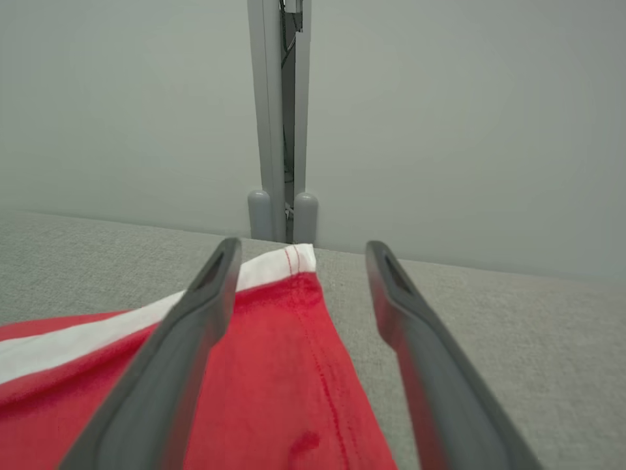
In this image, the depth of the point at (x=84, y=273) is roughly 22.5 cm.
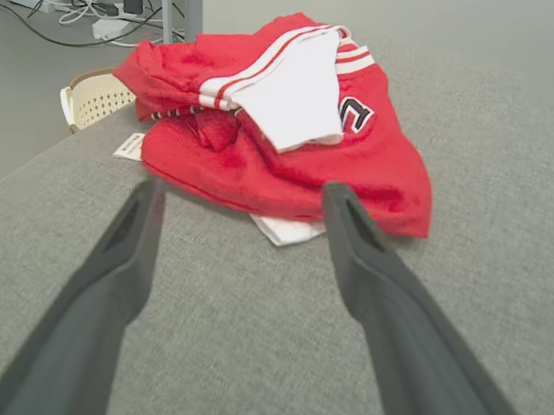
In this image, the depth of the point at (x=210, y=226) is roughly 22.3 cm.
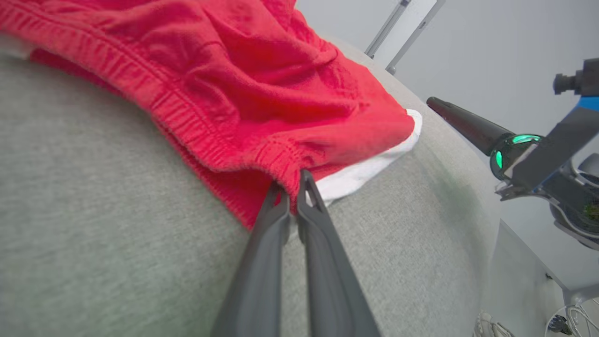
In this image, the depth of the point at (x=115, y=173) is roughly 10.1 cm.
